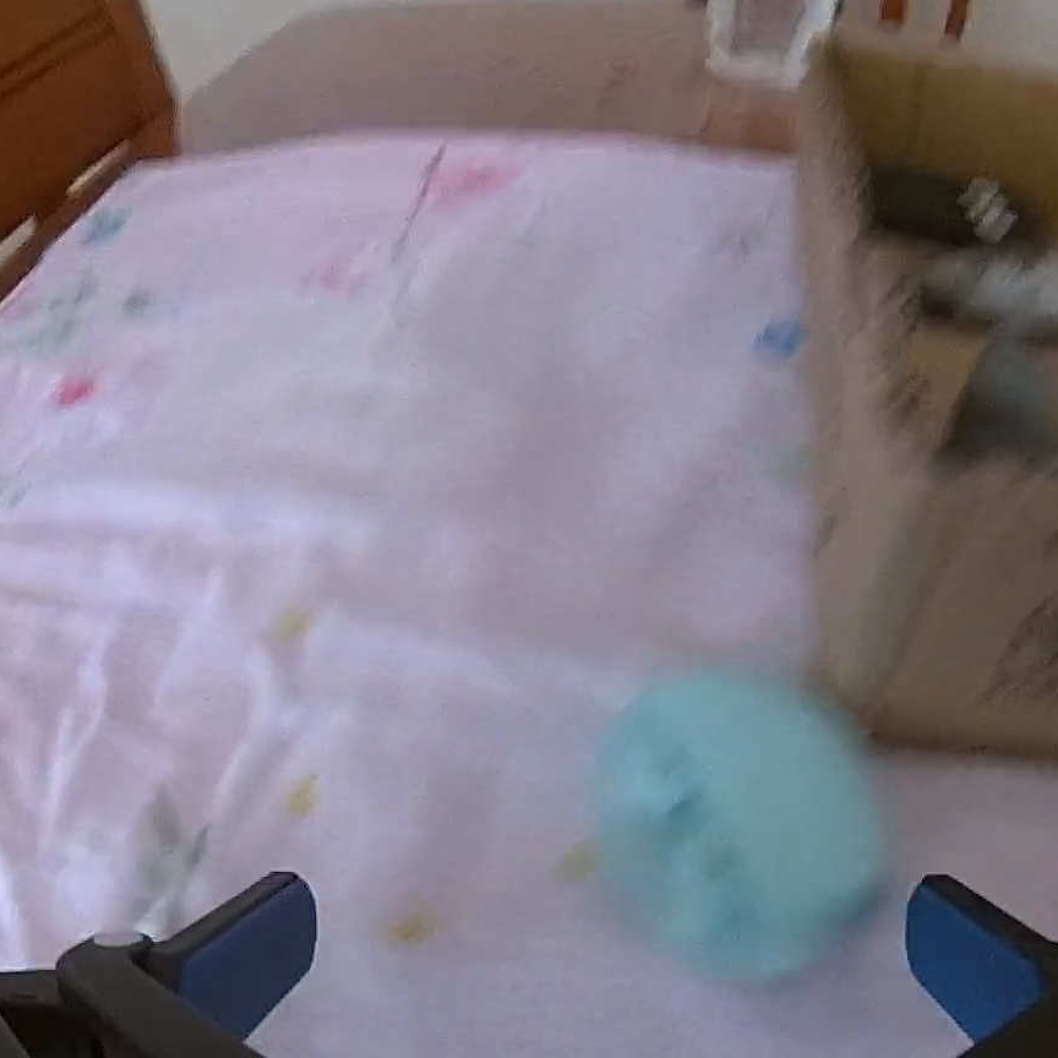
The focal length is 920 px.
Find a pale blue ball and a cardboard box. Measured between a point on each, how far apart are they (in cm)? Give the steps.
Pale blue ball: pixel (735, 796), depth ≈ 15.1 cm
Cardboard box: pixel (1021, 609), depth ≈ 13.6 cm
Gap in the image plane ≈ 5.5 cm
Depth gap = 15.1 - 13.6 = 1.5 cm
Total distance = sqrt(gap in the image plane^2 + depth gap^2) = sqrt(5.5^2 + 1.5^2) = 5.7 cm
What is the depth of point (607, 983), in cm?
15.2
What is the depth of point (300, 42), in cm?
45.4
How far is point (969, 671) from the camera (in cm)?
15.1
